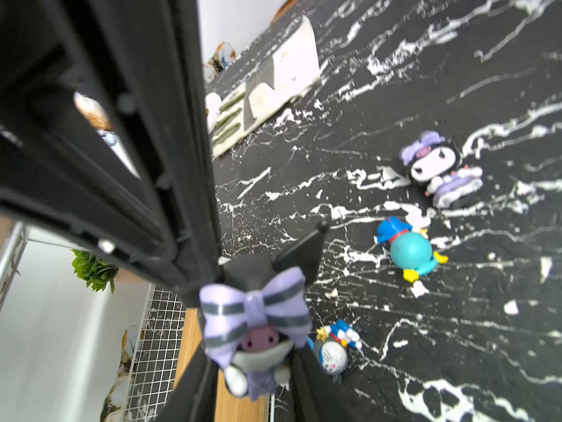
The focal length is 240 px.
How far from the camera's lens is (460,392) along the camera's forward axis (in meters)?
0.176

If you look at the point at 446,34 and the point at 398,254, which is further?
the point at 446,34

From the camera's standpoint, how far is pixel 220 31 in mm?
569

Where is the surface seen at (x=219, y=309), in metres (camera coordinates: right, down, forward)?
(-0.017, 0.025, 0.064)

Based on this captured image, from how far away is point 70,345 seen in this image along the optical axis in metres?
0.411

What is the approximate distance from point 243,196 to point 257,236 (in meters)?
0.083

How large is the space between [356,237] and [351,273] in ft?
0.111

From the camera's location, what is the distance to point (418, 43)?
0.269 metres

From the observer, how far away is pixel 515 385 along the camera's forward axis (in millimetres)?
163

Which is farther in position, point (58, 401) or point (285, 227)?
point (58, 401)

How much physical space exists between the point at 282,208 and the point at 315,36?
0.276m

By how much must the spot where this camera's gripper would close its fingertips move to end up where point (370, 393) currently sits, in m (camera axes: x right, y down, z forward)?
(0.083, 0.092, 0.111)

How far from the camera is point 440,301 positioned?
0.196 m

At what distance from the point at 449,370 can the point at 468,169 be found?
0.138 metres

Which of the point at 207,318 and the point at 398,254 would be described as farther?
the point at 398,254

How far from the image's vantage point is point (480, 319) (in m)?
0.180

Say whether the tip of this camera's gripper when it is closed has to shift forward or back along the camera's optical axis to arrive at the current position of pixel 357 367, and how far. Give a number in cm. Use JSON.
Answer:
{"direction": "forward", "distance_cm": 12.2}

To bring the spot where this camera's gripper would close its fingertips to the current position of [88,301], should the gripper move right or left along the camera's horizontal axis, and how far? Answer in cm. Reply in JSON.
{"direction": "left", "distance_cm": 37.9}

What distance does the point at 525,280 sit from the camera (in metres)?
0.173

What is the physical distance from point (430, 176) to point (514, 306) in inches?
3.69

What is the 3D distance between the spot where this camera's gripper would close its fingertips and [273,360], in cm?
2.3

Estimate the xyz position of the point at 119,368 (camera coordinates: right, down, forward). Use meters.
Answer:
(-0.341, 0.311, 0.469)

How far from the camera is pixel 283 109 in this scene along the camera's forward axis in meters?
0.388

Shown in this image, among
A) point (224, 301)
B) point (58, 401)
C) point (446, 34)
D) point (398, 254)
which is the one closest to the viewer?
point (224, 301)

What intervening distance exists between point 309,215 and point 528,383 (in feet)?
0.651

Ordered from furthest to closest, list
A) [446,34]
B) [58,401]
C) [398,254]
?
[58,401], [446,34], [398,254]

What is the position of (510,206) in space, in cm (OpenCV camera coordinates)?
(16.2, -0.3, 18.7)
